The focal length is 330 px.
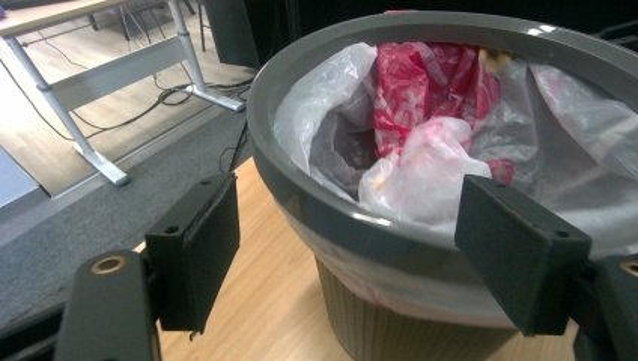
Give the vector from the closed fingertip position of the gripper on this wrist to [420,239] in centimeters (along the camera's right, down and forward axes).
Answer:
(3.1, 1.6, 1.5)

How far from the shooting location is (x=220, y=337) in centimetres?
38.5

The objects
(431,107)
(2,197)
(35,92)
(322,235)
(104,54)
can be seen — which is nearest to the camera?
(322,235)

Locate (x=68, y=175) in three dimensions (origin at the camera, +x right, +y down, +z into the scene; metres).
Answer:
(-1.234, -0.025, 1.596)

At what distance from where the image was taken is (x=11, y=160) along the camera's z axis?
1.345 m

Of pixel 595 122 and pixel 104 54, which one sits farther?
pixel 104 54

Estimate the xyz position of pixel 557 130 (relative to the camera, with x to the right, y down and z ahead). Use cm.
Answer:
(18.5, -3.9, 25.0)

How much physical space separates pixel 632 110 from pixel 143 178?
170.5 centimetres

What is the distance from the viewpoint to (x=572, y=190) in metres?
0.238

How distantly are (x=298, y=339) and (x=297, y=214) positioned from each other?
280 millimetres

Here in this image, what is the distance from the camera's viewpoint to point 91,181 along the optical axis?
5.145ft

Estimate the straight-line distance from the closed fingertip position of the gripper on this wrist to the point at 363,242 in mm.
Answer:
33

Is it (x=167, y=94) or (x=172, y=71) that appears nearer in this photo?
(x=167, y=94)

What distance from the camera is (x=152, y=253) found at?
0.069 metres

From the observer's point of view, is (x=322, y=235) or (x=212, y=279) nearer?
(x=212, y=279)

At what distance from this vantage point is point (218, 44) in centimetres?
216.0

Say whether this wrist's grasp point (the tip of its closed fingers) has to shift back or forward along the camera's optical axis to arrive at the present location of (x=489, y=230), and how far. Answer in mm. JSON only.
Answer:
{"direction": "back", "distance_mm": 29}

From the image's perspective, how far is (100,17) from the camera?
3078mm

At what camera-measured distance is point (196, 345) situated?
38.1cm

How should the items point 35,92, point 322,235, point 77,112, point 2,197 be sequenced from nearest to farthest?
1. point 322,235
2. point 2,197
3. point 77,112
4. point 35,92

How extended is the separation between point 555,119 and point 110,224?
5.083 ft

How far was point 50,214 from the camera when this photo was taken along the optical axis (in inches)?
55.84

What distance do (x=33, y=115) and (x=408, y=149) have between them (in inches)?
104.10

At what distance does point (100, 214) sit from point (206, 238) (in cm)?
162.6

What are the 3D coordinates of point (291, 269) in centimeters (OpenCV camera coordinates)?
(-3.8, 12.2, 44.5)

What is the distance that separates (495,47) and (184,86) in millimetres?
2206

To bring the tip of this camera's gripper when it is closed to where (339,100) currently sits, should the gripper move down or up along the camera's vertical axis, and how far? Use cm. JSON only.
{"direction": "up", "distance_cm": 6.6}
